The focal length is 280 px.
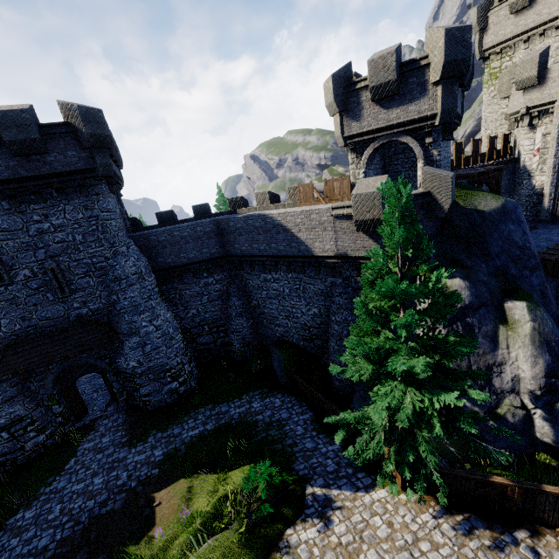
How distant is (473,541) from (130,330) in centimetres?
1751

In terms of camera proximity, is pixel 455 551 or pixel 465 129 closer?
pixel 455 551

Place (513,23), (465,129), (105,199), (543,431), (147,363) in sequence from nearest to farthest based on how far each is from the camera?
1. (543,431)
2. (105,199)
3. (147,363)
4. (513,23)
5. (465,129)

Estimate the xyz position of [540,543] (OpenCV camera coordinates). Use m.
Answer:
(7.47, 7.57, 8.01)

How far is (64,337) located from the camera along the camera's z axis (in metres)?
15.6

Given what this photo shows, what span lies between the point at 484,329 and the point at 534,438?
192 inches

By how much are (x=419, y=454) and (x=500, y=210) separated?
40.5 ft

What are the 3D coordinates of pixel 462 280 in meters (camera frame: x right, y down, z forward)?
(8.29, 0.06, 12.66)

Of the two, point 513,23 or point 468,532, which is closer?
point 468,532

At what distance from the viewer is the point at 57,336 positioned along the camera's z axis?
50.8ft

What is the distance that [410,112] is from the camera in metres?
14.1

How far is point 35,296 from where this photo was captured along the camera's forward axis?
14977 millimetres

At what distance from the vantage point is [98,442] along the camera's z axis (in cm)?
1598

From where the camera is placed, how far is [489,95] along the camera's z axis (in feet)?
85.9

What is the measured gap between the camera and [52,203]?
1438 centimetres

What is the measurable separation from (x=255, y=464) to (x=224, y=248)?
12.8 meters

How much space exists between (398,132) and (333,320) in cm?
1074

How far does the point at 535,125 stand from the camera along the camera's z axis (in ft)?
68.5

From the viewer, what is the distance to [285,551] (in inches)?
316

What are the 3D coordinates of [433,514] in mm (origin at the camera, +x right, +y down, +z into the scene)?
(4865, 7428, 8820)

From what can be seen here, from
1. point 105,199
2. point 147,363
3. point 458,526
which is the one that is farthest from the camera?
point 147,363

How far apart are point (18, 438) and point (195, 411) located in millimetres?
9357

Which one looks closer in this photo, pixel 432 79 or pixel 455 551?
pixel 455 551
